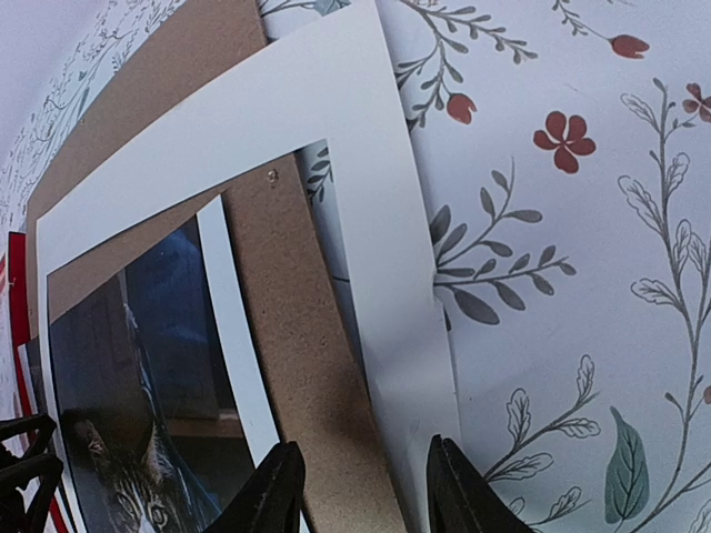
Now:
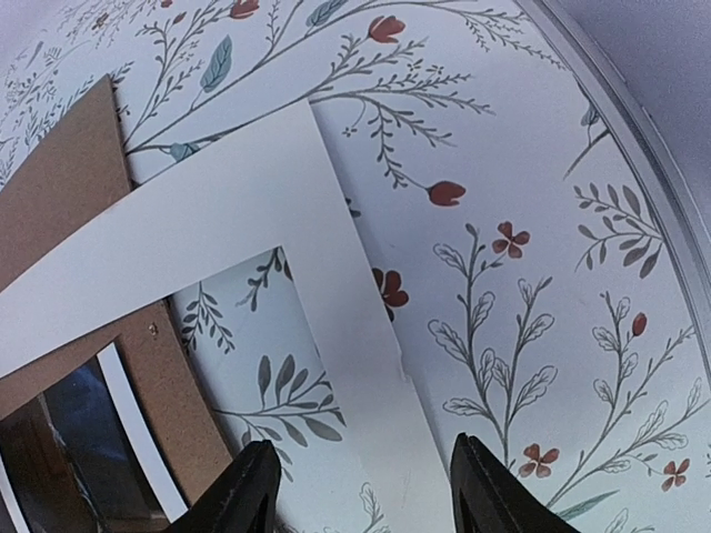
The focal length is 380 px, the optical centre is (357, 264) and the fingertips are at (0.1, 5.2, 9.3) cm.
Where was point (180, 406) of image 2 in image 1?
[289, 268]
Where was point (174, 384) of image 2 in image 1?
[288, 240]
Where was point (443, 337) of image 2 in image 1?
[635, 197]
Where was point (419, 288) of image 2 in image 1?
[606, 137]
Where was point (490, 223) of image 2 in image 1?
[678, 81]
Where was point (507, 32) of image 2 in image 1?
out of view
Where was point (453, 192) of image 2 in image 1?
[636, 46]
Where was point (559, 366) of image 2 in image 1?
out of view
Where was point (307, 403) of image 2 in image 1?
[460, 269]
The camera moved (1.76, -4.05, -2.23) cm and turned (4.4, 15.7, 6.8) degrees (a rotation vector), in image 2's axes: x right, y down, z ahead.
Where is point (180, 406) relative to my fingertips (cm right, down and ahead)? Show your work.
Same point in image 1: (289, 268)
Lens distortion: too large to triangulate
Estimated depth ≈ 12.9 cm
Right of the camera ≈ -6.9 cm
Down from the camera ≈ 5.5 cm
Offset = (right, down, depth) − fingertips = (-6.9, 5.5, 12.9) − (0.1, 5.2, 9.3) = (-7.0, 0.3, 3.6) cm
Would the fingertips close on that exact spot? no
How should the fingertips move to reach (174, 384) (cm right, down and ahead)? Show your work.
Same point in image 1: (288, 240)
Lens distortion: too large to triangulate
Estimated depth ≈ 13.0 cm
Right of the camera ≈ -7.1 cm
Down from the camera ≈ 4.6 cm
Offset = (right, down, depth) − fingertips = (-7.1, 4.6, 13.0) − (0.1, 5.2, 9.3) = (-7.2, -0.6, 3.7) cm
Would the fingertips close on that exact spot? no
